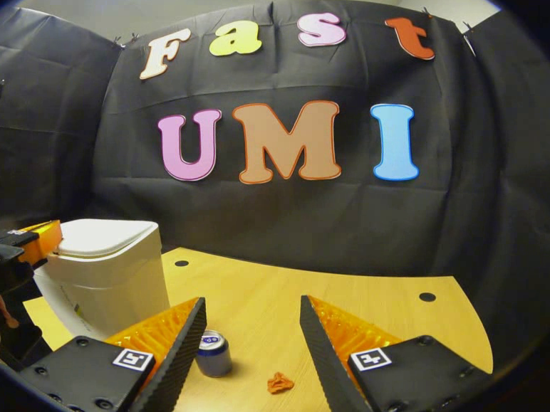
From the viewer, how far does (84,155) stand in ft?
3.198

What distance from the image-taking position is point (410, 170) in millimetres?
731

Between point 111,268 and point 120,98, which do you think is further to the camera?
point 120,98

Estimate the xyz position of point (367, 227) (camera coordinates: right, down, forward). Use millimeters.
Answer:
(333, 81, 786)

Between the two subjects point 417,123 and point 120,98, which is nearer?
point 417,123

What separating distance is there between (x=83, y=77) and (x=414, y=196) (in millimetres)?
1764

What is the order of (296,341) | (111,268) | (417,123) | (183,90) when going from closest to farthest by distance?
(111,268) < (296,341) < (417,123) < (183,90)

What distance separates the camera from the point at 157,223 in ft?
3.125

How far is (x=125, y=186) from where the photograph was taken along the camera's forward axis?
973mm

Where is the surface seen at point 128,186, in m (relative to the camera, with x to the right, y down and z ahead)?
(-0.698, -0.119, 0.968)

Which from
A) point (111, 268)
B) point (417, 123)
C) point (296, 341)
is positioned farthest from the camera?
point (417, 123)

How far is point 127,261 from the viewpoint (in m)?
0.247

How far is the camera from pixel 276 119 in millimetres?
817

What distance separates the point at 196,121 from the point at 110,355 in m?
0.973

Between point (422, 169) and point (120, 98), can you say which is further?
point (120, 98)

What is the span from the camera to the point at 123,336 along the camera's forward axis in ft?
0.248

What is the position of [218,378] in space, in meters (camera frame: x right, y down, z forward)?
(-0.091, 0.352, 0.302)

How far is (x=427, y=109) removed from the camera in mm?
687

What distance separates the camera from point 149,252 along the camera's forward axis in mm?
311

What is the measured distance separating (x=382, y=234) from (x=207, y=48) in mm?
1197

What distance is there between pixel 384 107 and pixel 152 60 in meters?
1.191

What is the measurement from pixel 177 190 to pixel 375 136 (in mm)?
808

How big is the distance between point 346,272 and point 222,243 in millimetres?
499
